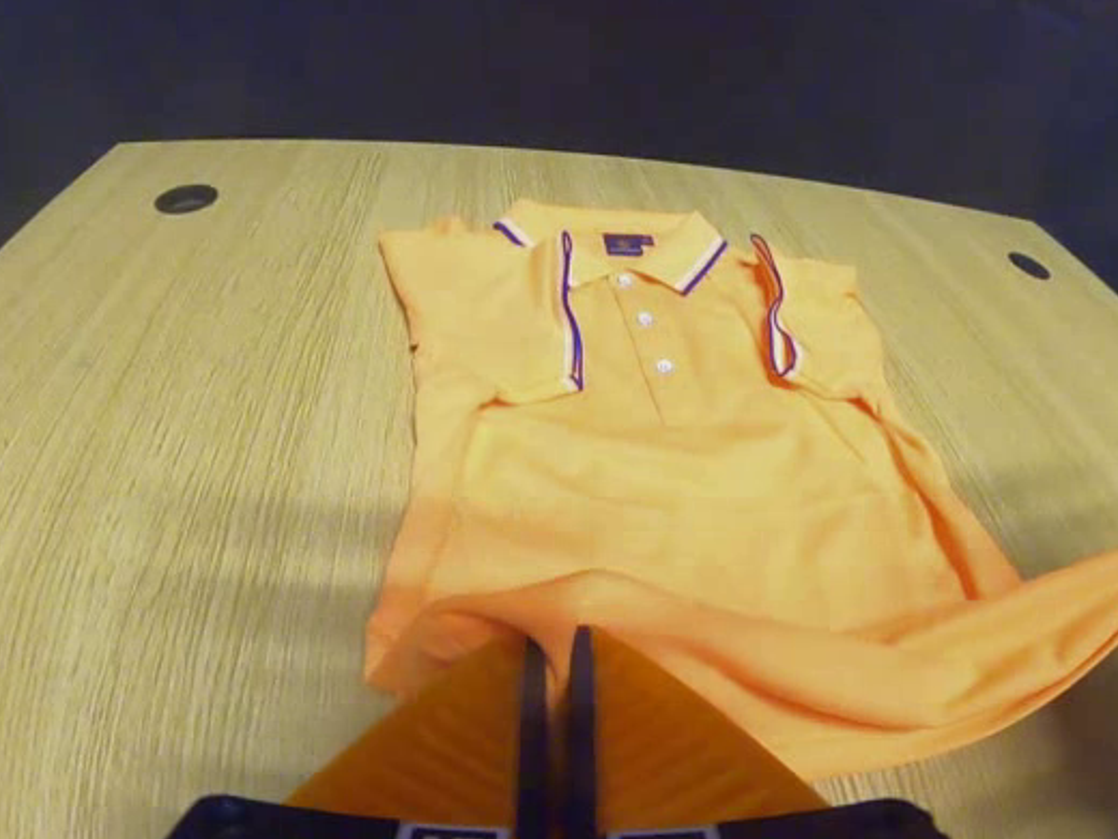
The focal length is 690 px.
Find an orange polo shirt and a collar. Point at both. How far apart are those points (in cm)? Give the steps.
Orange polo shirt: pixel (684, 495), depth ≈ 32.3 cm
Collar: pixel (684, 252), depth ≈ 51.0 cm
Difference in the image plane ≈ 17.0 cm
Depth difference = 51.0 - 32.3 = 18.7 cm
Total distance = sqrt(difference in the image plane^2 + depth difference^2) = sqrt(17.0^2 + 18.7^2) = 25.3 cm
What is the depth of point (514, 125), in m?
0.652
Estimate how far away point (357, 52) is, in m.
0.580
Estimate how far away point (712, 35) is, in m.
0.580
